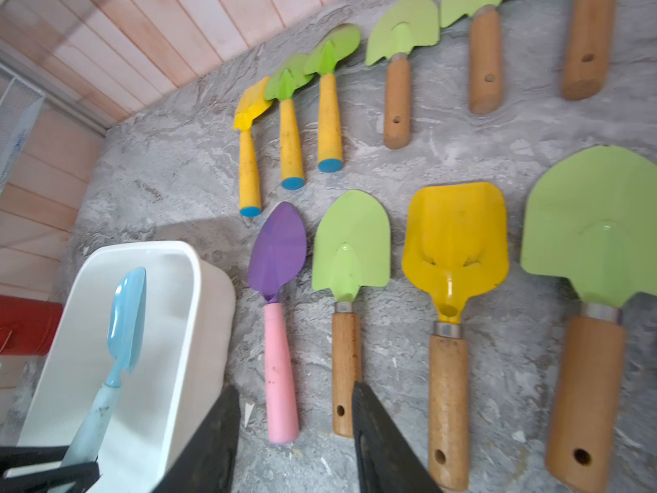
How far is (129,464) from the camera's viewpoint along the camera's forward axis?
289 mm

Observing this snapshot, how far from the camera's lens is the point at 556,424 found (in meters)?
0.163

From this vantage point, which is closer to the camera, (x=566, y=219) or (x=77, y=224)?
(x=566, y=219)

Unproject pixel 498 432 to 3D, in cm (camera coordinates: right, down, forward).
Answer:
(10.4, 10.7, 18.4)

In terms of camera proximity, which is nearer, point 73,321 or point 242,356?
point 242,356

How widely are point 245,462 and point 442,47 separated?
41.0cm

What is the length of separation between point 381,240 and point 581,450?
6.16 inches

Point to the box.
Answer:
(193, 298)

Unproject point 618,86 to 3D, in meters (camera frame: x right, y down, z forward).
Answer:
(0.200, -0.104, 0.214)

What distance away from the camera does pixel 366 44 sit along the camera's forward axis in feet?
1.074

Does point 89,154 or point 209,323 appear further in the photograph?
point 89,154

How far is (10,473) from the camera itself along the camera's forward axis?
0.654 feet

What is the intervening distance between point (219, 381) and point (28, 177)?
649 mm

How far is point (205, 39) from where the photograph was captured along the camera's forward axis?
0.460 m

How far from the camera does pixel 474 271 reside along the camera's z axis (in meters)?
0.191

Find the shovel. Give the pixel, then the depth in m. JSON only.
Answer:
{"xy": [127, 315], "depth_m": 0.228}

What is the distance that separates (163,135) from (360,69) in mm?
383

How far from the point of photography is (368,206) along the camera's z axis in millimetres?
261

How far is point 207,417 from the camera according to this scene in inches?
2.93
